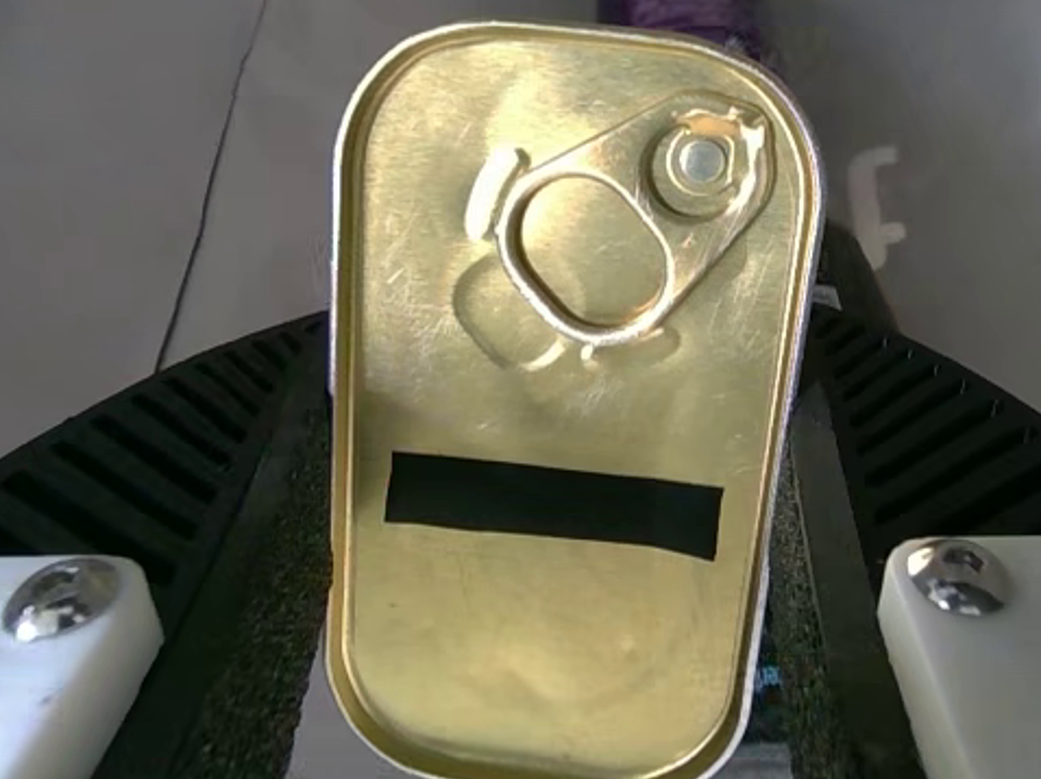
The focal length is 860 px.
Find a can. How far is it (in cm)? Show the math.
Location: (580, 205)
Edge pixels: (333, 401), (786, 414)
Size in the image = sqrt((786 - 333)^2 + (414 - 401)^2) = 453 px
Physical size: about 5.2 cm
Depth = focal length * physical size / size in the image = 860 * 5.2 / 453 = 9.9 cm
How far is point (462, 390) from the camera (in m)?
0.099
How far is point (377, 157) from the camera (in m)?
0.096
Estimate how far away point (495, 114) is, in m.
0.095
